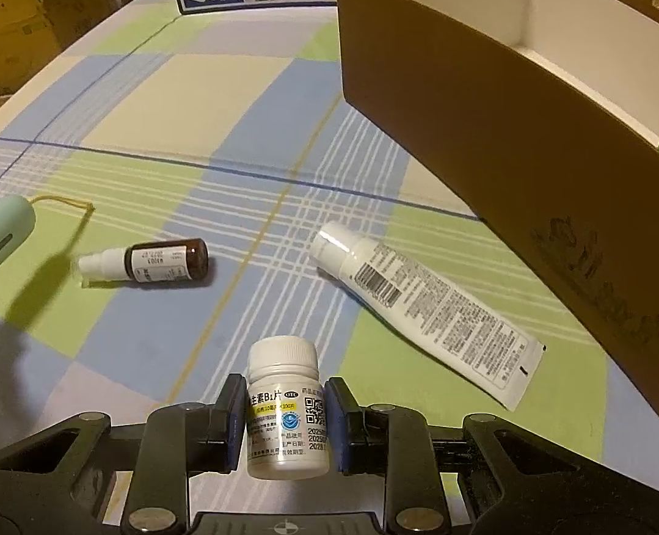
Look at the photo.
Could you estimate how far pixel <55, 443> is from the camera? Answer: Approx. 7 cm
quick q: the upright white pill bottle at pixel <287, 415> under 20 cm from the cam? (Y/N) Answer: Y
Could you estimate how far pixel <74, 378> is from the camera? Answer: Approx. 23 cm
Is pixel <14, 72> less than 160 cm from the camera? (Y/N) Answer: Y
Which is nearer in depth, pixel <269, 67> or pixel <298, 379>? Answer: Pixel <298, 379>
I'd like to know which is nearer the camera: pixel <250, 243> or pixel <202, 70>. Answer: Pixel <250, 243>
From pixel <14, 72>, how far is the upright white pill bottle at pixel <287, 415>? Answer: Approx. 139 cm
